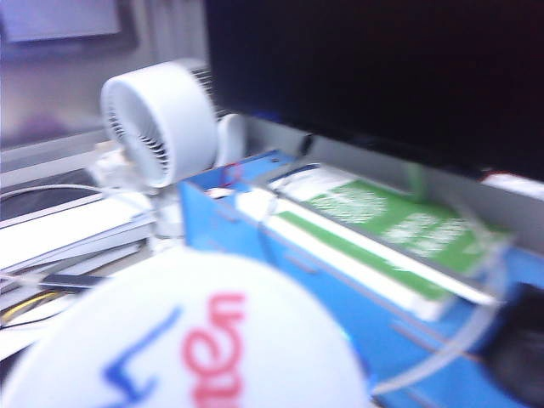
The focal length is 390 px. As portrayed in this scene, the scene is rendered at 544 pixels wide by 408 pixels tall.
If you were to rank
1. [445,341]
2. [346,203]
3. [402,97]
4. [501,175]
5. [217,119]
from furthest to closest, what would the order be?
[217,119] > [346,203] > [402,97] > [501,175] > [445,341]

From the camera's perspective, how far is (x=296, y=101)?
0.482 m

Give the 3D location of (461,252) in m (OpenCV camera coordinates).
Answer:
(0.182, 0.049, 0.384)

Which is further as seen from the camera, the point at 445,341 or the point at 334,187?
the point at 334,187

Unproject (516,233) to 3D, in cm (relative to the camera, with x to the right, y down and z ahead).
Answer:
(26.3, 3.3, 42.6)

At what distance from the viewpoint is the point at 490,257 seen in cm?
37.9

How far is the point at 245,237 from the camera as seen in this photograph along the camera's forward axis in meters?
0.480

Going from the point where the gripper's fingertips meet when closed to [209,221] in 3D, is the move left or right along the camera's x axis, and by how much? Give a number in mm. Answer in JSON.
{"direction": "left", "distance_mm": 85}

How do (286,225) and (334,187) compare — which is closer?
(286,225)

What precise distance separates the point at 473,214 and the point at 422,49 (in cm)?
20.7

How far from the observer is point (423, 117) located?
36.8 centimetres

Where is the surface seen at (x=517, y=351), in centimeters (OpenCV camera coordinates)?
(17.1, 10.6, 27.5)

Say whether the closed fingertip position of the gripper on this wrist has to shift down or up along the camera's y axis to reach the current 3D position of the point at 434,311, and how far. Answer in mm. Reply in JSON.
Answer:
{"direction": "down", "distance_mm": 53}

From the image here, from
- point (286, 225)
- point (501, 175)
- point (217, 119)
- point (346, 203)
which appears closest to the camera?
point (501, 175)

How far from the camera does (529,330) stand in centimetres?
28.0

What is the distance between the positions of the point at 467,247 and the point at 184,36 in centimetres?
69.8

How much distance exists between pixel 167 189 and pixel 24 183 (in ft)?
0.909

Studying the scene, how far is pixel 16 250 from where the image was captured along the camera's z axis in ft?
1.858

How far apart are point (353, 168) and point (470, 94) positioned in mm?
226

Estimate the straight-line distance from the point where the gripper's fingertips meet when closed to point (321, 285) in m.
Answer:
0.309

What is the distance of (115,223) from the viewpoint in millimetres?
631

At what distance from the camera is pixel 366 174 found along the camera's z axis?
0.531 m

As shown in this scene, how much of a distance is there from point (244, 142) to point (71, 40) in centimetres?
37.5

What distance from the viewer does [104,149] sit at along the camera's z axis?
767 mm

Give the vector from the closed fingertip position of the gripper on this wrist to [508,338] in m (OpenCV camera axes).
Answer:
(0.178, 0.062, 0.187)

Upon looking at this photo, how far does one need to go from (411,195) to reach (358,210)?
76 mm

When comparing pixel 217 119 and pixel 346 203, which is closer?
pixel 346 203
